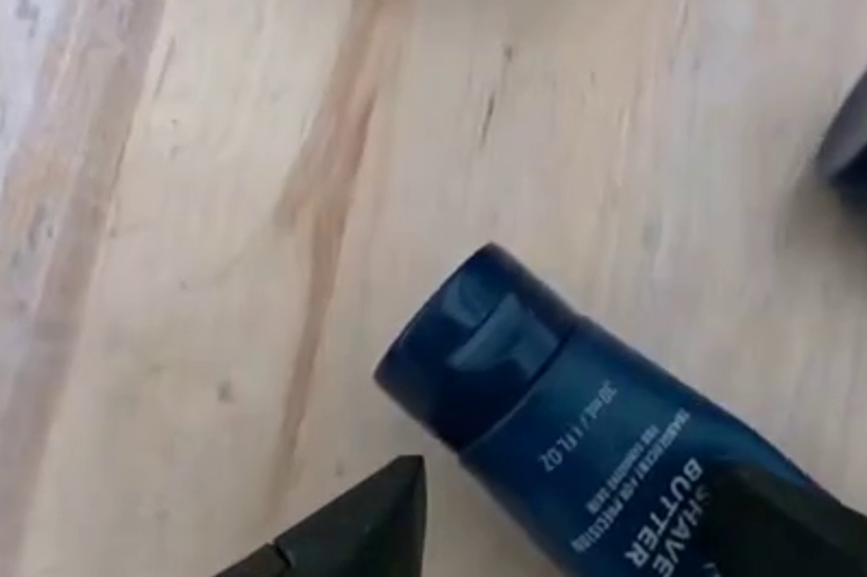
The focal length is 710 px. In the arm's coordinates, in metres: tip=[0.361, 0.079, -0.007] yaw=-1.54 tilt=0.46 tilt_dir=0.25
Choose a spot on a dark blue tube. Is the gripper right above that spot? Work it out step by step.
Dark blue tube: pixel (624, 480)
Where the gripper would land: (563, 483)
Gap right in the picture ≈ 0.008 m
Gap up in the picture ≈ 0.002 m
Picture right, in the arm's axes = (cos(yaw), sin(yaw)) = (cos(-1.54), sin(-1.54)) = (0.031, -1.000)
Picture up, in the arm's axes = (-sin(yaw), cos(yaw)) = (1.000, 0.031)
Move = gap right · picture right + gap up · picture up = 0.008 · (0.031, -1.000) + 0.002 · (1.000, 0.031) = (0.002, -0.008) m
Goal = tip + move = (0.361, 0.079) + (0.002, -0.008) = (0.363, 0.071) m
Distance to move = √(0.002² + (-0.008)²) = 0.008 m
Lined up (within 0.02 m)? 0.008 < 0.02, so yes
